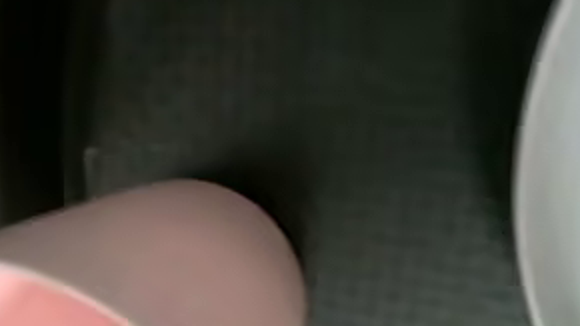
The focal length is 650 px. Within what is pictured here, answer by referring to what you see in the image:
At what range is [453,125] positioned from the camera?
14.8 centimetres

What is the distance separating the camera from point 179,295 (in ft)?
0.297

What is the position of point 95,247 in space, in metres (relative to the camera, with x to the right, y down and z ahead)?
(-0.028, 0.012, 0.090)

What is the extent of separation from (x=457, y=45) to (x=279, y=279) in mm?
61

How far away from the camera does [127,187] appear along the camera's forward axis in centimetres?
16.6

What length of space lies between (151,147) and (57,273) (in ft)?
0.286

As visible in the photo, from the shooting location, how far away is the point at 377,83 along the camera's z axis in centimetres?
14.9

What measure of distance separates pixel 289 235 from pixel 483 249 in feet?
0.144

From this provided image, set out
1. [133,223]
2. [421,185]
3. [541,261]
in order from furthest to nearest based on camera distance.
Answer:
[421,185] → [541,261] → [133,223]

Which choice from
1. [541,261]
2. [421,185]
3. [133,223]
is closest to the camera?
[133,223]

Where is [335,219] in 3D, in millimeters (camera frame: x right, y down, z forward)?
(10, 14, 158)

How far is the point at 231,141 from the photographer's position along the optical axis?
15.8 centimetres

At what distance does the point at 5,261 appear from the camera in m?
0.076

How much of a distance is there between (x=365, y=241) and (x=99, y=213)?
2.76 inches

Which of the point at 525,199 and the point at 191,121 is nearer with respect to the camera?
the point at 525,199

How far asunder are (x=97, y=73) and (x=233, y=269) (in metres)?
0.073

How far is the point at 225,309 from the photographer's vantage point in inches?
3.85

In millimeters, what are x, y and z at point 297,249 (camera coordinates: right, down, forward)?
(1, 21, 161)

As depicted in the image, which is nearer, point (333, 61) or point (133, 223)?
point (133, 223)

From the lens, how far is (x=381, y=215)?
15.5 centimetres

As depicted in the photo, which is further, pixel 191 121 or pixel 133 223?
pixel 191 121

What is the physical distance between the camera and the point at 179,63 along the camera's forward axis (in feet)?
0.512
